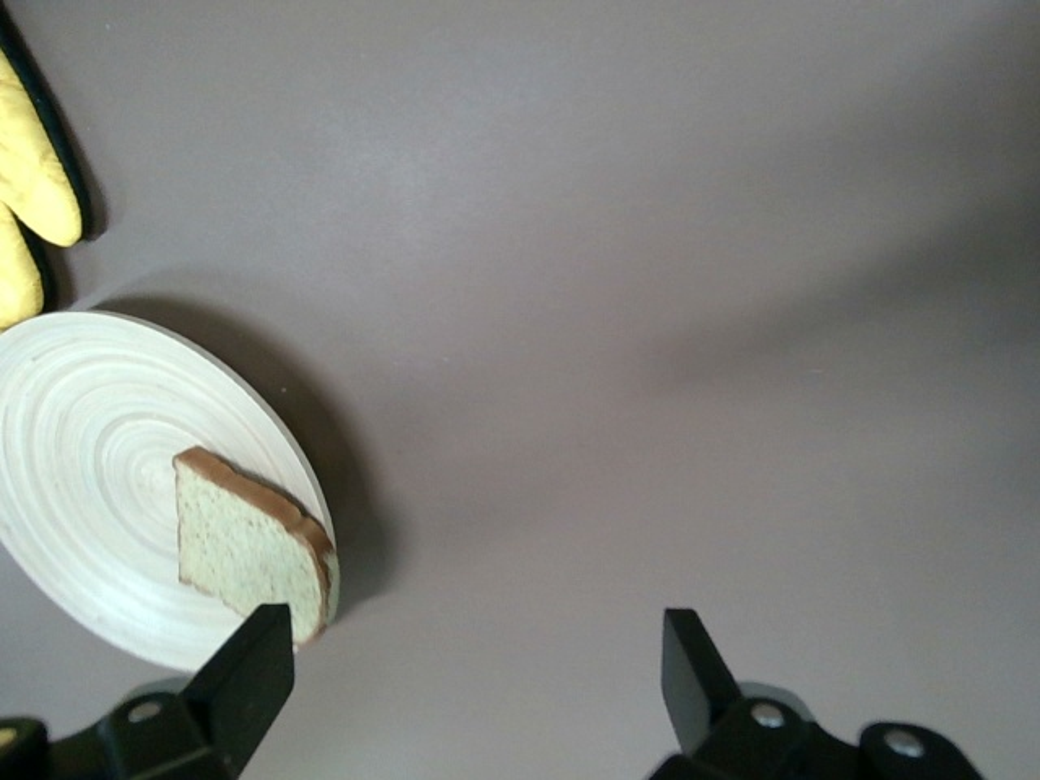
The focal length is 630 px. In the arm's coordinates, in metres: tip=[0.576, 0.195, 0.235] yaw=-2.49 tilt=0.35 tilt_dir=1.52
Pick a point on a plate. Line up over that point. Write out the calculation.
Plate: at (106, 394)
Where the gripper would land: (589, 355)
Error right in the picture ≈ -0.335 m
Error up in the picture ≈ -0.045 m
Picture right, in the arm's axes = (cos(yaw), sin(yaw)) = (cos(-2.49), sin(-2.49)) = (-0.795, -0.606)
Picture up, in the arm's axes = (-sin(yaw), cos(yaw)) = (0.606, -0.795)
Move = error right × picture right + error up × picture up = -0.335 × (-0.795, -0.606) + (-0.045) × (0.606, -0.795) = (0.239, 0.239) m
Goal = tip + move = (0.576, 0.195) + (0.239, 0.239) = (0.815, 0.434) m
Distance to move = √(0.239² + 0.239²) = 0.338 m
Lined up already (within 0.02 m)? 0.338 ≥ 0.02, so no
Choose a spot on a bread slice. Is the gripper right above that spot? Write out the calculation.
Bread slice: at (254, 551)
Where the gripper would land: (589, 355)
Error right in the picture ≈ -0.216 m
Error up in the picture ≈ -0.138 m
Picture right, in the arm's axes = (cos(yaw), sin(yaw)) = (cos(-2.49), sin(-2.49)) = (-0.795, -0.606)
Picture up, in the arm's axes = (-sin(yaw), cos(yaw)) = (0.606, -0.795)
Move = error right × picture right + error up × picture up = -0.216 × (-0.795, -0.606) + (-0.138) × (0.606, -0.795) = (0.088, 0.241) m
Goal = tip + move = (0.576, 0.195) + (0.088, 0.241) = (0.664, 0.436) m
Distance to move = √(0.088² + 0.241²) = 0.257 m
Lined up (within 0.02 m)? 0.257 ≥ 0.02, so no
